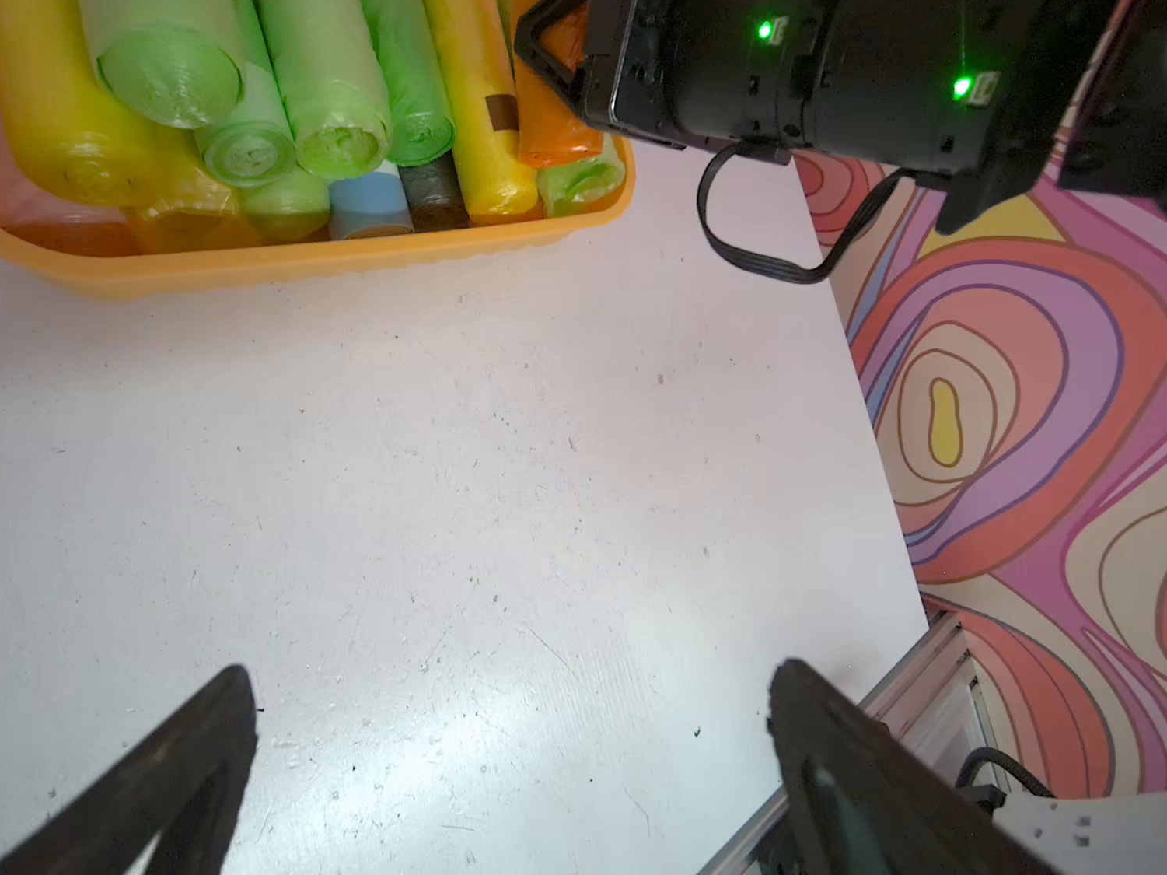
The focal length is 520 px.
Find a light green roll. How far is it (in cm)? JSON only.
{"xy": [330, 82], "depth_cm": 22.6}
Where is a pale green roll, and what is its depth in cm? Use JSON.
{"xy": [248, 150], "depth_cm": 22.2}
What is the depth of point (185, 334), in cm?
26.3
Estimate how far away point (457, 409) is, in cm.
33.1
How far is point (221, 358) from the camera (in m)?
0.269
